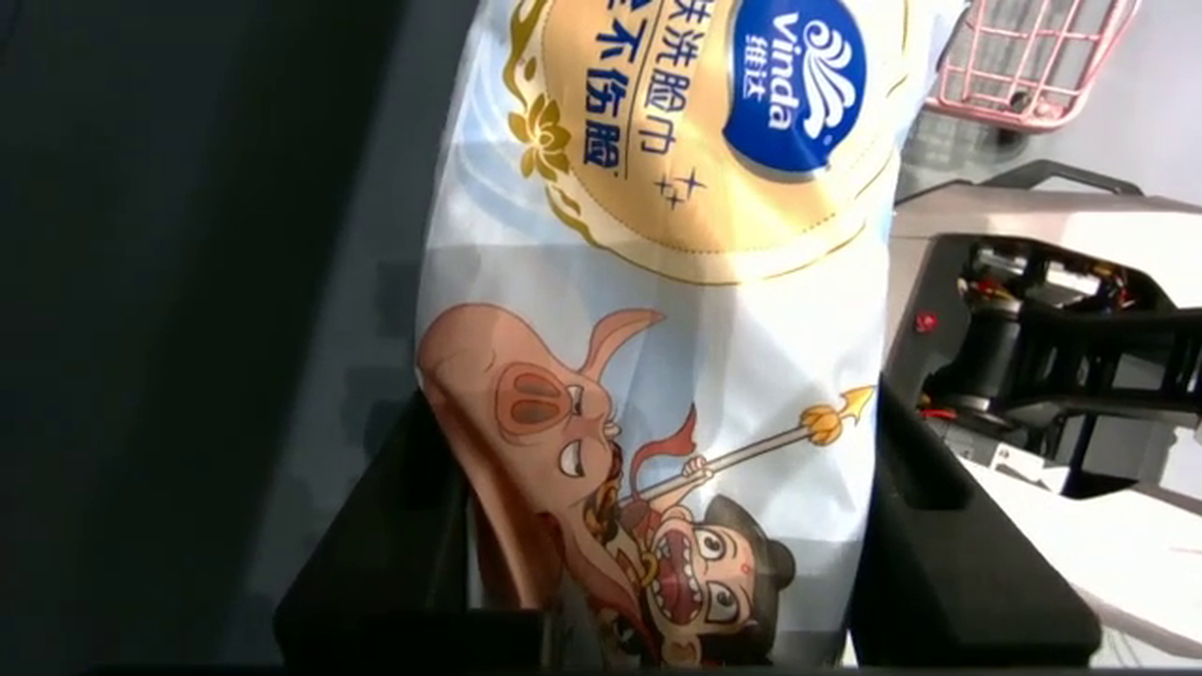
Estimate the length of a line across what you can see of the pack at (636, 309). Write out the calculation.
Real size: about 6.9 cm
Opposite edges: (424, 270), (882, 355)
Size in the image = sqrt((882 - 424)^2 + (355 - 270)^2) = 466 px
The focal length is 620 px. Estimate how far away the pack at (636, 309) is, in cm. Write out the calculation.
Depth = focal length * real size / size in the image = 620 * 6.9 / 466 = 9.2 cm
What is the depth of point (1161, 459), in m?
0.807
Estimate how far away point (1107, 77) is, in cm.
103.3
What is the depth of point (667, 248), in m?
0.086
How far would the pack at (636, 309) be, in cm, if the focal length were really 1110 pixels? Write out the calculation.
Depth = focal length * real size / size in the image = 1110 * 6.9 / 466 = 16.4 cm
